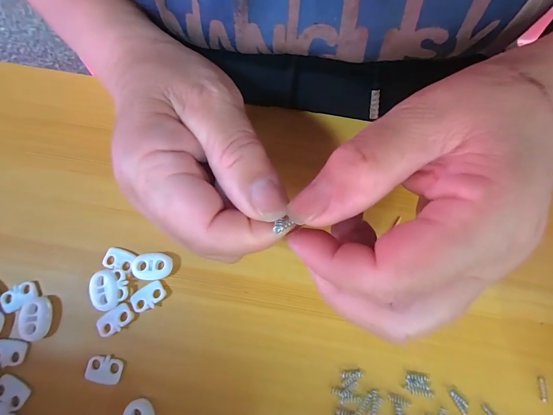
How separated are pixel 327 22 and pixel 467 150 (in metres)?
0.09

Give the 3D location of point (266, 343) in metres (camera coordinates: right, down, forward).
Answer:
(-0.006, 0.076, 0.168)

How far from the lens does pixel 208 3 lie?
0.488ft

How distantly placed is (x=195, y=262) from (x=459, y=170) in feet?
0.47

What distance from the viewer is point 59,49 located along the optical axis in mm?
884

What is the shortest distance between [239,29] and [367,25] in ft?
0.21

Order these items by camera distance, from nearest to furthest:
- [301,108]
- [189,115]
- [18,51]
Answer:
1. [189,115]
2. [301,108]
3. [18,51]

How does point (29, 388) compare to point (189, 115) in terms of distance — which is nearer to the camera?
point (189, 115)

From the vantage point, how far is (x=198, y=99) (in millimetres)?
117

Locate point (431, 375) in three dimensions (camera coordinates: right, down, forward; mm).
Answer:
(84, 91, 162)

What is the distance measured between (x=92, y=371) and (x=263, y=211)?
0.14 metres

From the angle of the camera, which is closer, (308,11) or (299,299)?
(308,11)

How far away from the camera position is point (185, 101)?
0.386 ft

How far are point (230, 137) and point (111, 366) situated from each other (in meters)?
0.14

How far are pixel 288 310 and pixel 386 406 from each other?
0.07m

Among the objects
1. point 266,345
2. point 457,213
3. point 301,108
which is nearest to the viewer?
point 457,213

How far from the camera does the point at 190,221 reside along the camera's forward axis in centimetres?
10.4

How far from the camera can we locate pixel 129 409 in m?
0.15

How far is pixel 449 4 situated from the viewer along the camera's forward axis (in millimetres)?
131

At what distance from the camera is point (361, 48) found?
0.15 metres

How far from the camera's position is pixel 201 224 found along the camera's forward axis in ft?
0.34

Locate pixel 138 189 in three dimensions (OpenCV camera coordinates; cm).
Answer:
(-4.9, -0.6, 10.7)

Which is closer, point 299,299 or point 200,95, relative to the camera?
point 200,95
